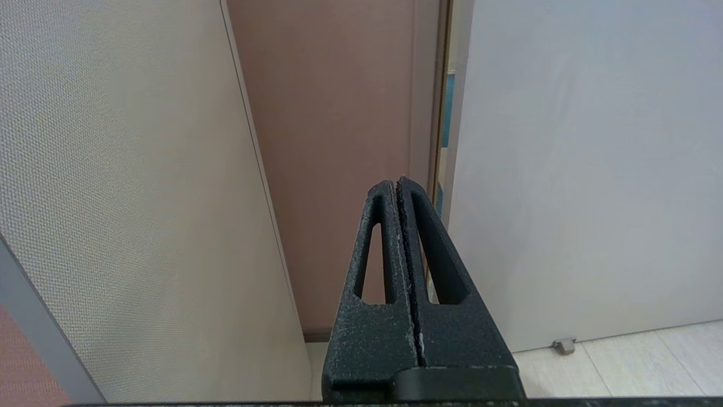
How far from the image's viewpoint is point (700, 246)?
707 mm

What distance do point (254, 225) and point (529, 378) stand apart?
2.322 feet

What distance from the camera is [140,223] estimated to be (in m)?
0.257

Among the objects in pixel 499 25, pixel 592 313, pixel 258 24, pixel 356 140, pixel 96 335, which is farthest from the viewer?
pixel 592 313

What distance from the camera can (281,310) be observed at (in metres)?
0.654

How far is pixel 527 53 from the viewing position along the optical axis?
0.472m

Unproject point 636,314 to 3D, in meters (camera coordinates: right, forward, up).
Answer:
(0.623, 0.830, -0.240)

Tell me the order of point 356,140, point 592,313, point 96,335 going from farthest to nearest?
1. point 592,313
2. point 356,140
3. point 96,335

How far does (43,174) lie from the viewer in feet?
0.588

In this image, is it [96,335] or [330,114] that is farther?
[330,114]

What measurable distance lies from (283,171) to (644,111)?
1.922 feet

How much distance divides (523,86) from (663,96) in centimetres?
20.9

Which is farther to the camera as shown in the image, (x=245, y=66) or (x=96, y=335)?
(x=245, y=66)

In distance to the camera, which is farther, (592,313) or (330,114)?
(592,313)

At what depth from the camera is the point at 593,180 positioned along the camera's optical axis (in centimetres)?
59.1

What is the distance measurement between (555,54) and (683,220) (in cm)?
44.1

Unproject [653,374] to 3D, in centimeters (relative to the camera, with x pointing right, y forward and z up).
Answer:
(64.9, 81.2, -37.0)

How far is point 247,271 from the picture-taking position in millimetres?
481

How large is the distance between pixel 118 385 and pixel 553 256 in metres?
0.688

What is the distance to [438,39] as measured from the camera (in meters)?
0.554

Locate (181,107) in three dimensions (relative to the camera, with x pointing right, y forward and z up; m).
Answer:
(-0.166, 0.329, 0.092)

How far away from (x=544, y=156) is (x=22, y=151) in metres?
0.588

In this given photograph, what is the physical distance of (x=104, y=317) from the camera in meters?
0.214
